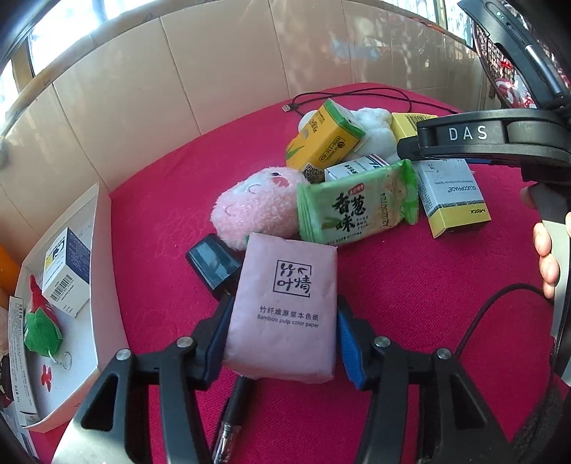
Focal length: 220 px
range to the pink tissue pack: 9 cm.
farther from viewpoint the yellow carton seen at <332, 132> vs the black pen: The yellow carton.
the pink tissue pack_width: 5 cm.
the yellow carton seen at <332, 132> distance from the black pen seen at <235, 411>: 19 cm.
